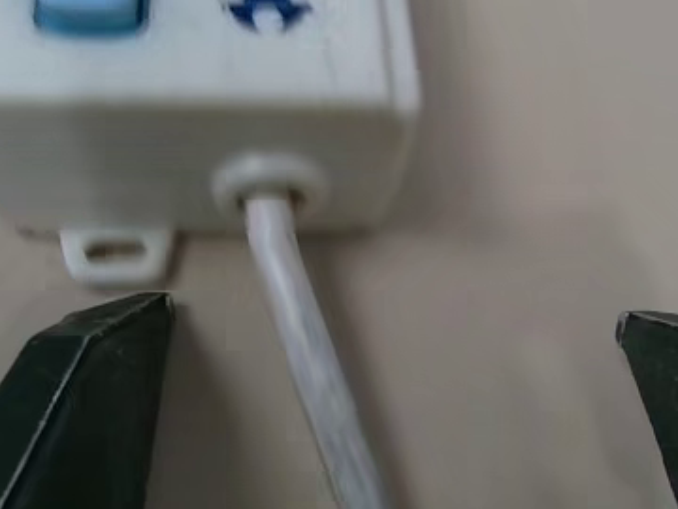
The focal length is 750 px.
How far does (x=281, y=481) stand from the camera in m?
0.099

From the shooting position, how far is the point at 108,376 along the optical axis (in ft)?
0.248

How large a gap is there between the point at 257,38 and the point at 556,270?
2.33 inches

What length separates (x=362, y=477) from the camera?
94mm

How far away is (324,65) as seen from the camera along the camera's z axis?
9.2 centimetres

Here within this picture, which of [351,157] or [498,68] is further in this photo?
[498,68]

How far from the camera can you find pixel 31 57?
0.284ft

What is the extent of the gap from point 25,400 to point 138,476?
0.081 ft

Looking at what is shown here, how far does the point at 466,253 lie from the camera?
0.381 feet

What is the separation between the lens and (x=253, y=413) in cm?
10.3

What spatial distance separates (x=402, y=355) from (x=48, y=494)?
5.7 cm

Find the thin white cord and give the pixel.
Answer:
(319, 393)

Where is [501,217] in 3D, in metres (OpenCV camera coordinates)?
(0.026, -0.006, 0.119)

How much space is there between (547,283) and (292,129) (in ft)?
0.162

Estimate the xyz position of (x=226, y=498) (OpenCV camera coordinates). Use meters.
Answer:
(-0.015, 0.032, 0.097)

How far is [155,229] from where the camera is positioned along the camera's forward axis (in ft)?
0.351
